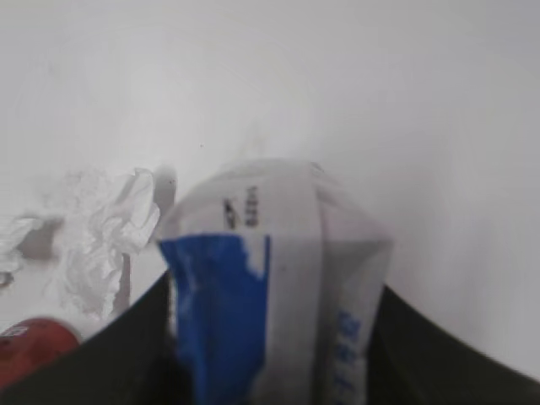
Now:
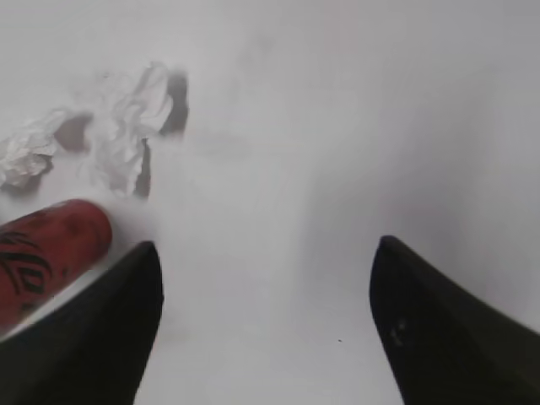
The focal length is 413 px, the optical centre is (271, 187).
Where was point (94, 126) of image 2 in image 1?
[64, 231]
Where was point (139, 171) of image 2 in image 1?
[118, 288]
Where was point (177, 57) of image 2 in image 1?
[165, 156]
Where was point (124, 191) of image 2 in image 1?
[99, 314]
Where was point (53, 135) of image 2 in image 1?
[16, 248]
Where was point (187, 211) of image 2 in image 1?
hidden
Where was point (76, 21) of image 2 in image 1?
[48, 116]
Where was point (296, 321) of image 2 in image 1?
out of view
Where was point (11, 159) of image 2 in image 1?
out of view
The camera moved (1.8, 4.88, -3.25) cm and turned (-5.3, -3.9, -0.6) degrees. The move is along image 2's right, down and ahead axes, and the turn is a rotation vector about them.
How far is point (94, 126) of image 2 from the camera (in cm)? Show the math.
In image 1: (64, 231)
Lens distortion: small
Corrected for the turn = (64, 231) rotated by (5.3, 3.9, 0.6) degrees = (99, 190)
Disparity in y = 190 - 126 = 64 px
Pixels from centre = 190 - 187 = 3 px
Depth = (focal length * move down - pixels from centre * move ahead) / disparity = (413 * 4.88 - 3 * (-3.25)) / 64 = (2015.44 - (-9.75)) / 64 = 2025.19 / 64 = 31.6 cm
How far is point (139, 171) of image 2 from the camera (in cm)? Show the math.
In image 1: (118, 288)
Lens distortion: small
Corrected for the turn = (118, 288) rotated by (5.3, 3.9, 0.6) degrees = (151, 245)
Disparity in y = 245 - 171 = 74 px
Pixels from centre = 245 - 187 = 58 px
Depth = (focal length * move down - pixels from centre * move ahead) / disparity = (413 * 4.88 - 58 * (-3.25)) / 74 = (2015.44 - (-188.5)) / 74 = 2203.94 / 74 = 29.8 cm
